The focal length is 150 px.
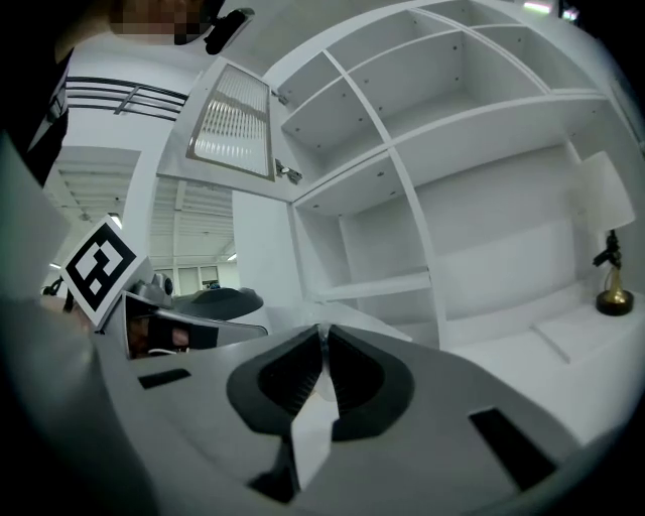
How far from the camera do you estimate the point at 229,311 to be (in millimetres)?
529

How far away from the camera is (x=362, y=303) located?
567 mm

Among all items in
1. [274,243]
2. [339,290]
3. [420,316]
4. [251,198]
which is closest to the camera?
[339,290]

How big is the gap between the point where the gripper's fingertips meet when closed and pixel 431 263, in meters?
0.21

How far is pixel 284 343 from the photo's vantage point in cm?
7.8

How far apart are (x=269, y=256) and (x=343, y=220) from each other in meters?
0.64

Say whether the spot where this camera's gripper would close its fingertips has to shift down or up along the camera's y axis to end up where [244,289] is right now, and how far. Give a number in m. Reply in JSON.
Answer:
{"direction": "down", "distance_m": 0.121}

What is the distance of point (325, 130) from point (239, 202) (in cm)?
122.1

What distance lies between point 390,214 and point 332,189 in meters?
0.24

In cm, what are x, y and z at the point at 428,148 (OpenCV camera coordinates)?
(21.7, -21.9, 23.9)

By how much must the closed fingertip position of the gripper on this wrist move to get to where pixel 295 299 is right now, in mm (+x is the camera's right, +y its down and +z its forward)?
(-155, 208, 744)

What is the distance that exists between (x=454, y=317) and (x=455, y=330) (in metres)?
0.04

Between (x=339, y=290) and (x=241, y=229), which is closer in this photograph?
(x=339, y=290)

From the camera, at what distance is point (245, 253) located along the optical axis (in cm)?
127.3

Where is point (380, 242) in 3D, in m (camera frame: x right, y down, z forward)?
(0.193, -0.042, 0.501)

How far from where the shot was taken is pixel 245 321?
1.894 ft

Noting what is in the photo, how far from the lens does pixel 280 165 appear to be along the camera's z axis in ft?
1.28

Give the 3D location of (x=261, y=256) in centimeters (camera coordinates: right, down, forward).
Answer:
(-46.3, 1.4, 108.5)

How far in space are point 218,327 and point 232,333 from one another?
1.3 centimetres

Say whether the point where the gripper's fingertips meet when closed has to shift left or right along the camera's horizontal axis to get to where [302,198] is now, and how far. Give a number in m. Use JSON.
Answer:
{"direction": "left", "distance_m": 0.046}

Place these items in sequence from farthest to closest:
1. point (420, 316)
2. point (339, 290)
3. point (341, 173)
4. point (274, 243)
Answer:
point (274, 243)
point (420, 316)
point (339, 290)
point (341, 173)

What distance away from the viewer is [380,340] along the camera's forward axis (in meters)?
0.08

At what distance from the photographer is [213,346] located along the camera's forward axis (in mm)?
90

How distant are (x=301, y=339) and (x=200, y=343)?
78mm

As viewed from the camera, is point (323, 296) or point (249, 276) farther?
point (249, 276)

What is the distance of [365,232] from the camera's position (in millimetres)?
532

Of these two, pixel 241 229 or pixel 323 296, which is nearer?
pixel 323 296
